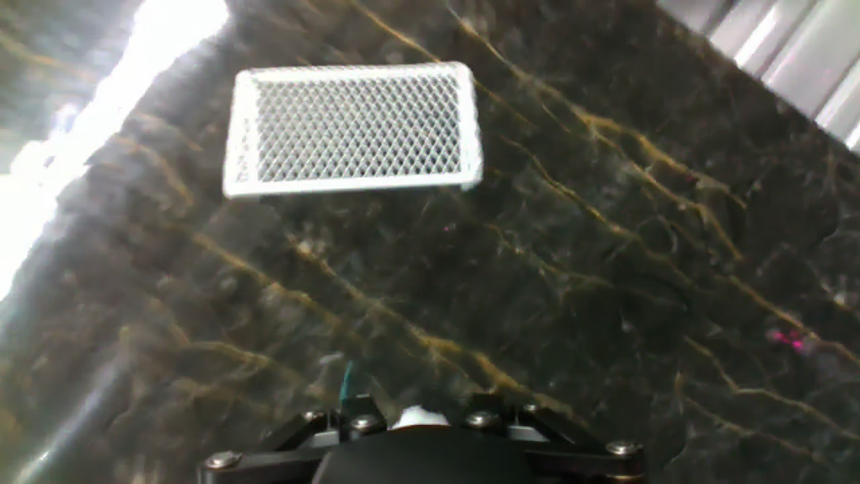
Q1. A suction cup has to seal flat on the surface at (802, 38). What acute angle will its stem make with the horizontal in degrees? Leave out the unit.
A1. 89

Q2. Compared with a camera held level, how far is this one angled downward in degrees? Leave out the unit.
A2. 87

